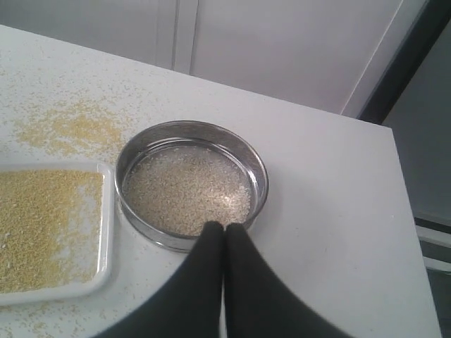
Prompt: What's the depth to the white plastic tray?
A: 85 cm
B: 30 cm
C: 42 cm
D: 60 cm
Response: C

